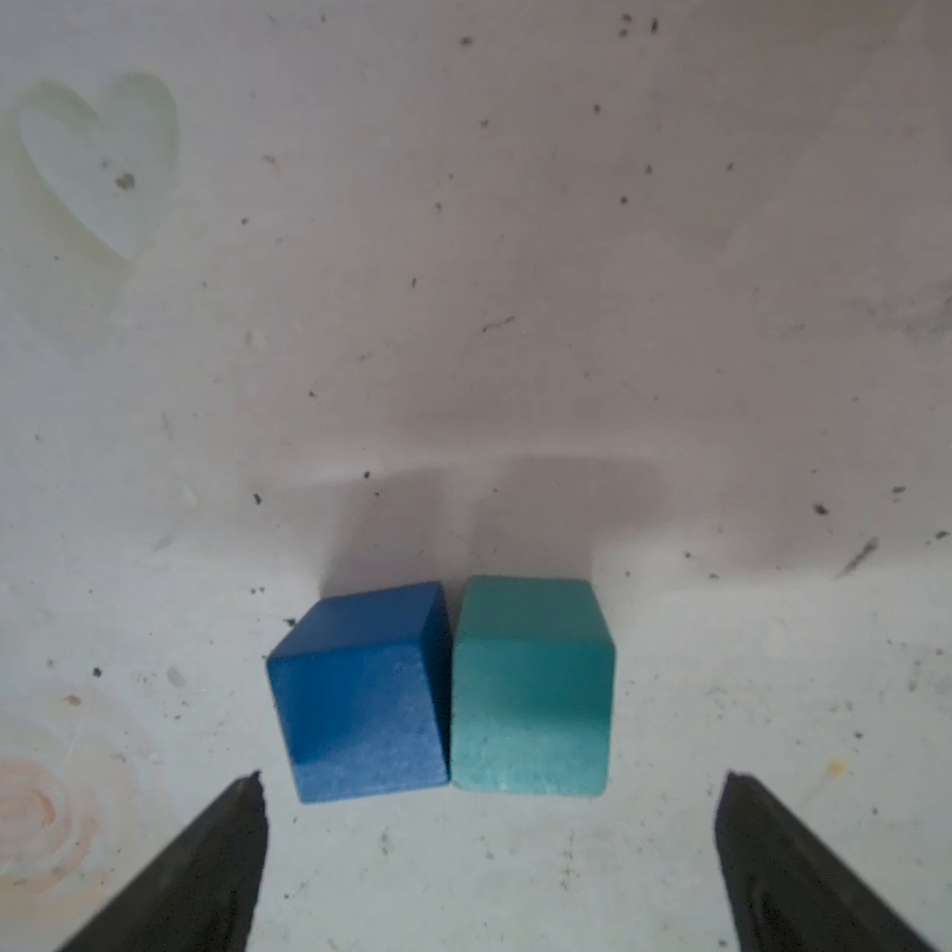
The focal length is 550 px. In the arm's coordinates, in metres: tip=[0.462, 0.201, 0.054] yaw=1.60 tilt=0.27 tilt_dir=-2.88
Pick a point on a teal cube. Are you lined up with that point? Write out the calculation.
Teal cube: at (530, 685)
Going straight down, the gripper lands at: (489, 771)
Error right in the image ≈ 0.007 m
Error up in the image ≈ 0.017 m
Image right, in the arm's axes = (cos(yaw), sin(yaw)) = (cos(1.60), sin(1.60)) = (-0.029, 1.000)
Image up, in the arm's axes = (-sin(yaw), cos(yaw)) = (-1.000, -0.029)
Move = error right · image right + error up · image up = 0.007 · (-0.029, 1.000) + 0.017 · (-1.000, -0.029) = (-0.017, 0.007) m
Target = tip + move = (0.462, 0.201) + (-0.017, 0.007) = (0.445, 0.208) m
Distance to move = √((-0.017)² + 0.007²) = 0.018 m
Lined up (within 0.02 m)? 0.018 < 0.02, so yes
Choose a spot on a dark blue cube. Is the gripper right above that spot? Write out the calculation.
Dark blue cube: at (360, 693)
Going straight down, the gripper lands at: (489, 771)
Error right in the image ≈ -0.025 m
Error up in the image ≈ 0.015 m
Image right, in the arm's axes = (cos(yaw), sin(yaw)) = (cos(1.60), sin(1.60)) = (-0.029, 1.000)
Image up, in the arm's axes = (-sin(yaw), cos(yaw)) = (-1.000, -0.029)
Move = error right · image right + error up · image up = -0.025 · (-0.029, 1.000) + 0.015 · (-1.000, -0.029) = (-0.014, -0.025) m
Target = tip + move = (0.462, 0.201) + (-0.014, -0.025) = (0.448, 0.176) m
Distance to move = √((-0.014)² + (-0.025)²) = 0.029 m
Lined up (within 0.02 m)? 0.029 ≥ 0.02, so no
